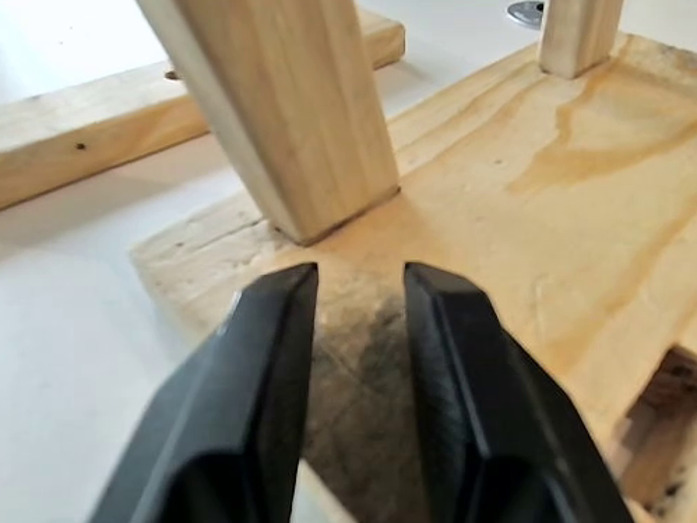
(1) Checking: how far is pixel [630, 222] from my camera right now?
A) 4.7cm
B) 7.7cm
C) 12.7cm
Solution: C)
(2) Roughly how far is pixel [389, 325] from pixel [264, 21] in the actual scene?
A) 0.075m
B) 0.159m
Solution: A)
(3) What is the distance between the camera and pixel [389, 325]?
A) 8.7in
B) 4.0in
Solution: B)
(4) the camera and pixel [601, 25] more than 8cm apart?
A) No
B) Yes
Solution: B)
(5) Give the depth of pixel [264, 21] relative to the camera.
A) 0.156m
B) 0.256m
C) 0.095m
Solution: C)
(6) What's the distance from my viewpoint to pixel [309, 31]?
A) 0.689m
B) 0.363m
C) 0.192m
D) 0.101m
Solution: D)
